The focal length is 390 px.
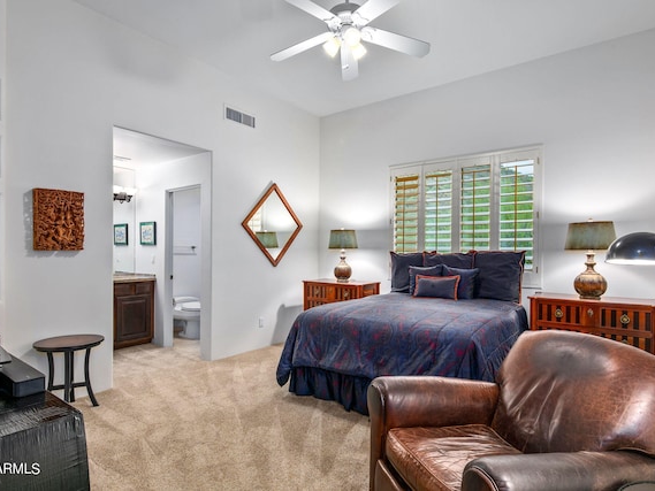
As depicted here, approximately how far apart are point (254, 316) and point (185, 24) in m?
3.18

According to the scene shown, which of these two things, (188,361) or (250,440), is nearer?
(250,440)

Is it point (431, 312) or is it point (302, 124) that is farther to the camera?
point (302, 124)

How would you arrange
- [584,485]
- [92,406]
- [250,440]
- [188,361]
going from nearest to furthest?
[584,485] → [250,440] → [92,406] → [188,361]

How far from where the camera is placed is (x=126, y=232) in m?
5.86

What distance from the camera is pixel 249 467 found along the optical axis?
225 centimetres

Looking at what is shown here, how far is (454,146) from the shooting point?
183 inches

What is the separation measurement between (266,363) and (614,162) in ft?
13.0

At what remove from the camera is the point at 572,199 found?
153 inches

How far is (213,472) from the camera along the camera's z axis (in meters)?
2.20

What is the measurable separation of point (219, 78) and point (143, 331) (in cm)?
326

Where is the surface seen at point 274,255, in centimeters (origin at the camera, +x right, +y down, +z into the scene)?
(-70, 14, 516)

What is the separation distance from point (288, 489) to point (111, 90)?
3.43m

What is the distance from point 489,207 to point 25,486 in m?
4.33

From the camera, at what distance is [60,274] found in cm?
313

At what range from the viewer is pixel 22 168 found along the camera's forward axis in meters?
2.91

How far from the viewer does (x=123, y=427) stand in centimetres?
273

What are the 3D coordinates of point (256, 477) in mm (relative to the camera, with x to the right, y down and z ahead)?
(-390, 1269, 2145)

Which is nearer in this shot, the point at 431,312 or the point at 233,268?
the point at 431,312

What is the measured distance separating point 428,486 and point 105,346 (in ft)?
9.96

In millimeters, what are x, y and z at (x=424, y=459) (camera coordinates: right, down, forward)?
(363, 805, 1480)

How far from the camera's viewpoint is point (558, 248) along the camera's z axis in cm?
397

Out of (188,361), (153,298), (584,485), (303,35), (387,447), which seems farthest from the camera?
(153,298)
